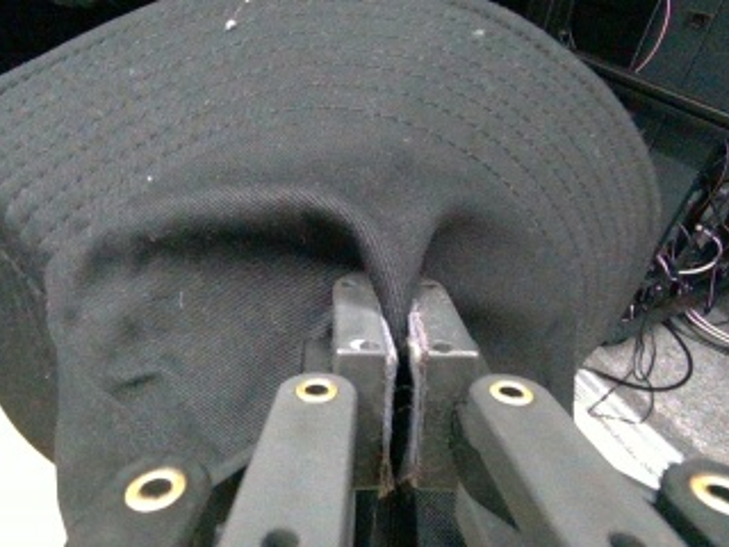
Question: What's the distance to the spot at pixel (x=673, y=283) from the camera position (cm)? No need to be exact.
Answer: 149

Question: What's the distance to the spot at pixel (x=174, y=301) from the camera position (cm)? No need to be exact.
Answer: 11

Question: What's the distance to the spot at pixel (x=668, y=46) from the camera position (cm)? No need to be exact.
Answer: 110

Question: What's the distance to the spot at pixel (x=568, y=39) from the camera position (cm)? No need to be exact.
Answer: 122

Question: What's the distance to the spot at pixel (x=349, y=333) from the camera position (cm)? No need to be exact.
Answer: 8

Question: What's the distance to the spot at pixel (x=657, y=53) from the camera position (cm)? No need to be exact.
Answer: 112

